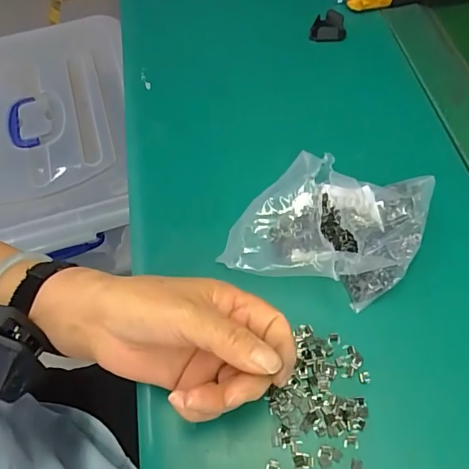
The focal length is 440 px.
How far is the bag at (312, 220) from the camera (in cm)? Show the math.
Opposite edges: (253, 200), (415, 255)
Actual size ≈ 13.5 cm
Size in pixels = √((415 - 253)² + (255 - 200)²) = 171 px
Depth = focal length × actual size / size in pixels = 440 × 13.5 / 171 = 34.7 cm
